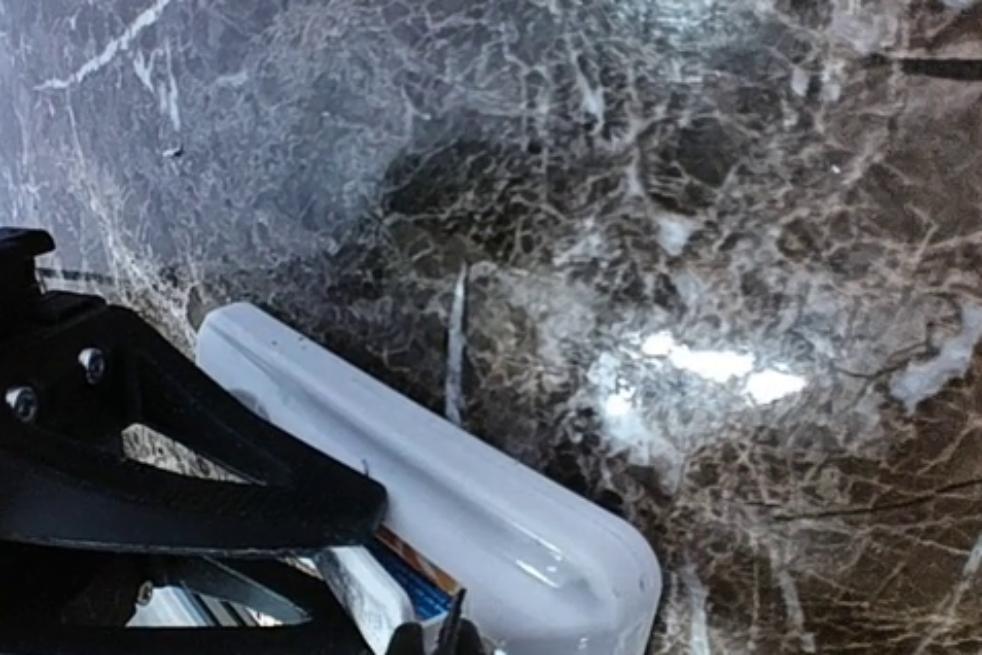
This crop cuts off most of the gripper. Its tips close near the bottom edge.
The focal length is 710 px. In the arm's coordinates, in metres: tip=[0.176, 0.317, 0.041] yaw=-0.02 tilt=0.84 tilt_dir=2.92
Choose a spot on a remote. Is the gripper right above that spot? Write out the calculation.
Remote: at (493, 505)
Spot straight below the gripper: (484, 616)
Gap right in the image ≈ -0.004 m
Gap up in the image ≈ 0.017 m
Image right, in the arm's axes = (cos(yaw), sin(yaw)) = (cos(-0.02), sin(-0.02)) = (1.000, -0.020)
Image up, in the arm's axes = (-sin(yaw), cos(yaw)) = (0.020, 1.000)
Move = gap right × image right + gap up × image up = -0.004 × (1.000, -0.020) + 0.017 × (0.020, 1.000) = (-0.004, 0.017) m
Goal = tip + move = (0.176, 0.317) + (-0.004, 0.017) = (0.172, 0.334) m
Length of the move = √((-0.004)² + 0.017²) = 0.017 m
Lined up (within 0.02 m)? 0.017 < 0.02, so yes
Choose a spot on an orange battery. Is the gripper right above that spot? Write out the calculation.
Orange battery: at (418, 567)
Spot straight below the gripper: (484, 616)
Gap right in the image ≈ -0.013 m
Gap up in the image ≈ 0.004 m
Image right, in the arm's axes = (cos(yaw), sin(yaw)) = (cos(-0.02), sin(-0.02)) = (1.000, -0.020)
Image up, in the arm's axes = (-sin(yaw), cos(yaw)) = (0.020, 1.000)
Move = gap right × image right + gap up × image up = -0.013 × (1.000, -0.020) + 0.004 × (0.020, 1.000) = (-0.013, 0.004) m
Goal = tip + move = (0.176, 0.317) + (-0.013, 0.004) = (0.163, 0.321) m
Length of the move = √((-0.013)² + 0.004²) = 0.014 m
Lined up (within 0.02 m)? 0.014 < 0.02, so yes
